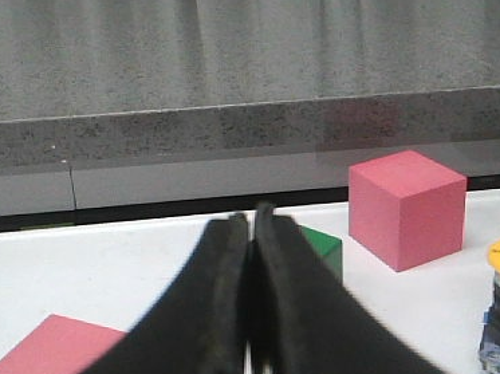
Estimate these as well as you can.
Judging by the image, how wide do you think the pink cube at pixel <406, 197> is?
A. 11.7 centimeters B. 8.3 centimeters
B
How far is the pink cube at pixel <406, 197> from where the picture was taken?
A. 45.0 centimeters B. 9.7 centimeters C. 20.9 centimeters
A
